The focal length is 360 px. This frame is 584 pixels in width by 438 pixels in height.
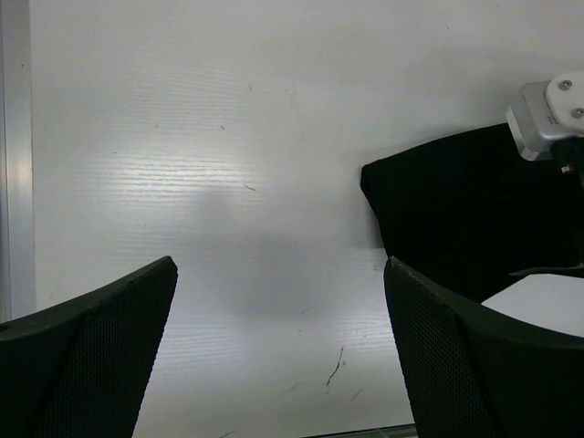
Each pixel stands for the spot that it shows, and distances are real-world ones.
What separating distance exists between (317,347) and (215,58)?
0.280 m

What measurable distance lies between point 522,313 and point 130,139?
44.0 cm

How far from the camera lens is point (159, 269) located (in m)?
0.131

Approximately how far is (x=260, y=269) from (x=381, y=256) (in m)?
0.121

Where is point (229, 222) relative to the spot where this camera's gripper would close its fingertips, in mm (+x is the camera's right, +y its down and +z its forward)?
(-50, -17, 171)

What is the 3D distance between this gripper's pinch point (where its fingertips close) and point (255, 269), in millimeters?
182

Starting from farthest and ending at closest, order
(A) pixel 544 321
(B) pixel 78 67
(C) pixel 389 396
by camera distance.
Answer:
(A) pixel 544 321 → (C) pixel 389 396 → (B) pixel 78 67

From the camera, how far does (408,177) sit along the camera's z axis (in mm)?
350

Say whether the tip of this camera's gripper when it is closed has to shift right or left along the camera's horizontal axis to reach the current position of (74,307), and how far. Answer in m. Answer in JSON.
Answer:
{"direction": "left", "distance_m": 0.050}

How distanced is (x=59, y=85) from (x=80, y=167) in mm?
66

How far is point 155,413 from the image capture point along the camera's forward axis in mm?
316

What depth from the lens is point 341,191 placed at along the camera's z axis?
341mm

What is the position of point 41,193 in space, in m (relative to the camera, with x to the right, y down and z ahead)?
(-0.202, -0.023, 0.285)

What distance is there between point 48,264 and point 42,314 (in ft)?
0.800

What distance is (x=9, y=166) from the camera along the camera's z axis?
280mm

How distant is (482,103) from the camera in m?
0.368

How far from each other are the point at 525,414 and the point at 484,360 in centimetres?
1.1

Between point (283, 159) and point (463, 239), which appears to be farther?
point (463, 239)

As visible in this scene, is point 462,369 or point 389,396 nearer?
point 462,369

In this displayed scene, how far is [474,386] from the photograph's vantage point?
0.074m

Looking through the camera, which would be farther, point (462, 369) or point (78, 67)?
point (78, 67)

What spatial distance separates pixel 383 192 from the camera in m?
0.345

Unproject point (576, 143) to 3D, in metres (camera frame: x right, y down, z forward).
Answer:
(0.155, -0.043, 0.193)

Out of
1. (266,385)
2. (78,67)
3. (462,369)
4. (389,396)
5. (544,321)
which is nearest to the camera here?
(462,369)

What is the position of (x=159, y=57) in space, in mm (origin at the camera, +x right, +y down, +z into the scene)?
(-111, -138, 298)

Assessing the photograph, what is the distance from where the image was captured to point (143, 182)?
0.302m

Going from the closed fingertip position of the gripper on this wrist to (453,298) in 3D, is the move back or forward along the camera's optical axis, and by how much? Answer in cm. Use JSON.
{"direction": "back", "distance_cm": 5.0}
